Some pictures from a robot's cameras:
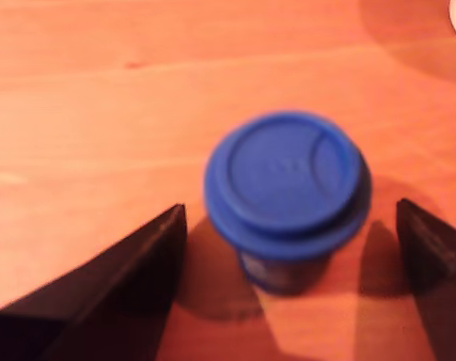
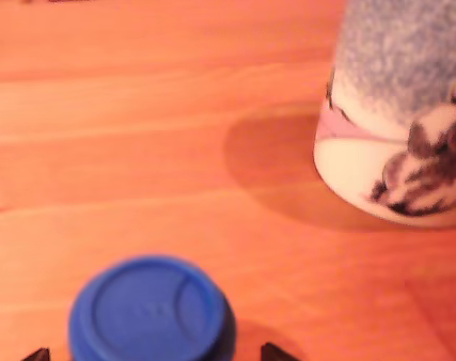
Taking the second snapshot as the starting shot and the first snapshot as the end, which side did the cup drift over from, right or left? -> left
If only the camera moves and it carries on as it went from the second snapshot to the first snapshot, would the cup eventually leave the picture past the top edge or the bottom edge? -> the top edge
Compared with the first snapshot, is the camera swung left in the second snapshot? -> no
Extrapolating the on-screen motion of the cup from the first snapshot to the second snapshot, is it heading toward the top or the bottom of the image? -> the bottom
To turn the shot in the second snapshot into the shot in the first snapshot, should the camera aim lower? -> yes
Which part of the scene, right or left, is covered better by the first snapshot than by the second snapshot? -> left
